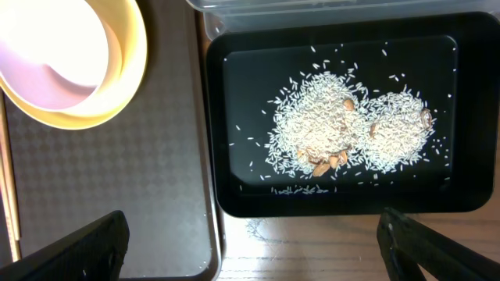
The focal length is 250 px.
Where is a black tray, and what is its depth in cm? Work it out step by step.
Position in the image: (441, 48)
Edge pixels: (351, 23), (356, 213)
Apparent span = sqrt((356 - 351)^2 + (213 - 23)^2) = 190 px
Actual span ≈ 19.2 cm
Distance from the camera = focal length * actual span / apparent span = 250 * 19.2 / 190 = 25.3 cm
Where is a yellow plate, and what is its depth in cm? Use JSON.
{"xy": [119, 11], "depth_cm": 27.6}
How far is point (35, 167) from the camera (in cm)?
31.9
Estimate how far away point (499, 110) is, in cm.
23.3
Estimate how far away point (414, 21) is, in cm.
23.4
